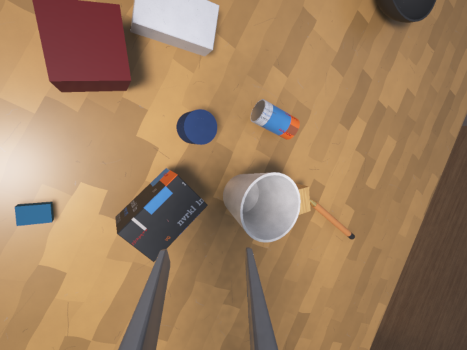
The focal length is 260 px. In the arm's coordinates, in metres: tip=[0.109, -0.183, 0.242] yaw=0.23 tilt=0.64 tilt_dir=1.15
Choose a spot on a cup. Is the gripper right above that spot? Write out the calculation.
Cup: pixel (263, 204)
Spot straight below the gripper: (143, 177)
Error right in the picture ≈ 0.157 m
Error up in the picture ≈ -0.049 m
Picture right, in the arm's axes = (cos(yaw), sin(yaw)) = (cos(0.23), sin(0.23)) = (0.974, 0.228)
Picture up, in the arm's axes = (-sin(yaw), cos(yaw)) = (-0.228, 0.974)
Move = error right · picture right + error up · picture up = 0.157 · (0.974, 0.228) + (-0.049) · (-0.228, 0.974) = (0.164, -0.012) m
Target = tip + move = (0.109, -0.183) + (0.164, -0.012) = (0.273, -0.195) m
Distance to move = √(0.164² + (-0.012)²) = 0.164 m
Lined up (within 0.02 m)? 0.164 ≥ 0.02, so no
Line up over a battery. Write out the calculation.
Battery: pixel (274, 119)
Spot straight below the gripper: (143, 177)
Error right in the picture ≈ 0.165 m
Error up in the picture ≈ 0.067 m
Picture right, in the arm's axes = (cos(yaw), sin(yaw)) = (cos(0.23), sin(0.23)) = (0.974, 0.228)
Picture up, in the arm's axes = (-sin(yaw), cos(yaw)) = (-0.228, 0.974)
Move = error right · picture right + error up · picture up = 0.165 · (0.974, 0.228) + 0.067 · (-0.228, 0.974) = (0.145, 0.103) m
Target = tip + move = (0.109, -0.183) + (0.145, 0.103) = (0.254, -0.080) m
Distance to move = √(0.145² + 0.103²) = 0.178 m
Already lined up (within 0.02 m)? 0.178 ≥ 0.02, so no
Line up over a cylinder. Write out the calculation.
Cylinder: pixel (197, 127)
Spot straight below the gripper: (143, 177)
Error right in the picture ≈ 0.059 m
Error up in the picture ≈ 0.058 m
Picture right, in the arm's axes = (cos(yaw), sin(yaw)) = (cos(0.23), sin(0.23)) = (0.974, 0.228)
Picture up, in the arm's axes = (-sin(yaw), cos(yaw)) = (-0.228, 0.974)
Move = error right · picture right + error up · picture up = 0.059 · (0.974, 0.228) + 0.058 · (-0.228, 0.974) = (0.044, 0.070) m
Target = tip + move = (0.109, -0.183) + (0.044, 0.070) = (0.153, -0.113) m
Distance to move = √(0.044² + 0.070²) = 0.083 m
Already lined up (within 0.02 m)? 0.083 ≥ 0.02, so no
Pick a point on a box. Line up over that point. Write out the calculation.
Box: pixel (159, 214)
Spot straight below the gripper: (143, 177)
Error right in the picture ≈ 0.007 m
Error up in the picture ≈ -0.029 m
Picture right, in the arm's axes = (cos(yaw), sin(yaw)) = (cos(0.23), sin(0.23)) = (0.974, 0.228)
Picture up, in the arm's axes = (-sin(yaw), cos(yaw)) = (-0.228, 0.974)
Move = error right · picture right + error up · picture up = 0.007 · (0.974, 0.228) + (-0.029) · (-0.228, 0.974) = (0.013, -0.027) m
Target = tip + move = (0.109, -0.183) + (0.013, -0.027) = (0.122, -0.210) m
Distance to move = √(0.013² + (-0.027)²) = 0.030 m
Already lined up (within 0.02 m)? 0.030 ≥ 0.02, so no
